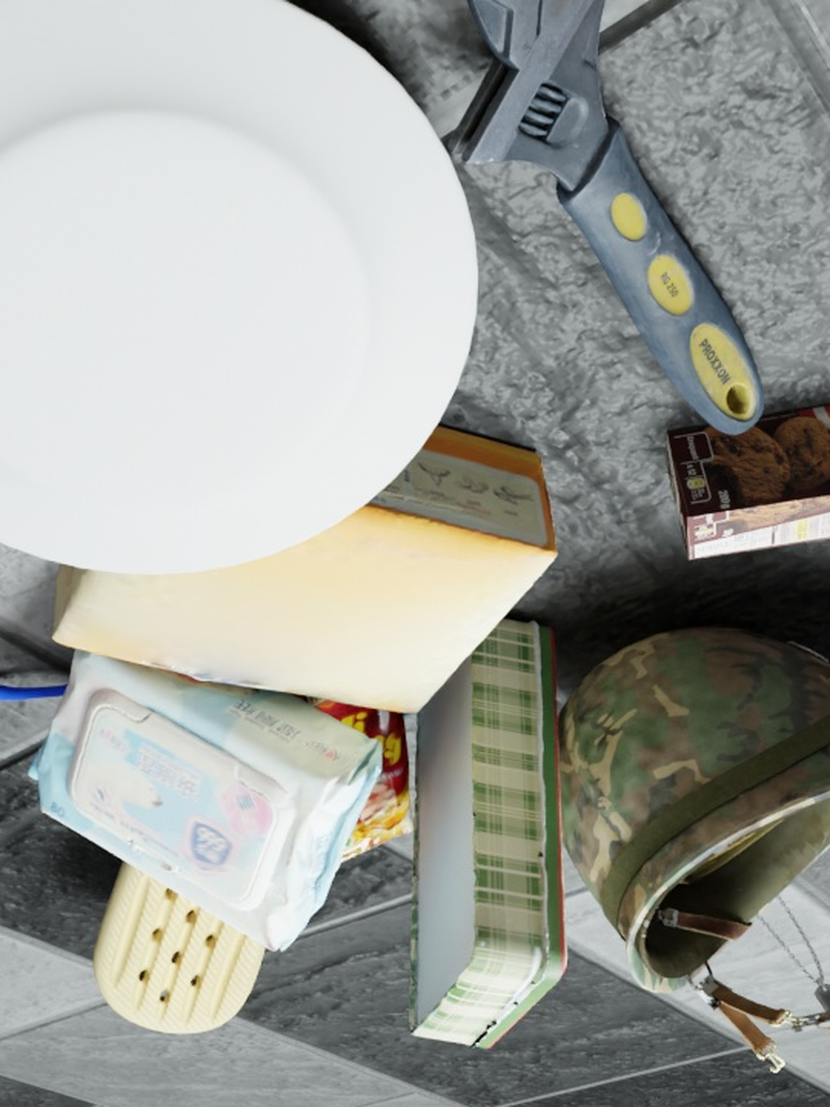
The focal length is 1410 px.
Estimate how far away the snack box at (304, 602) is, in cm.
65.6
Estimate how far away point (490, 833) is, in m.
0.714
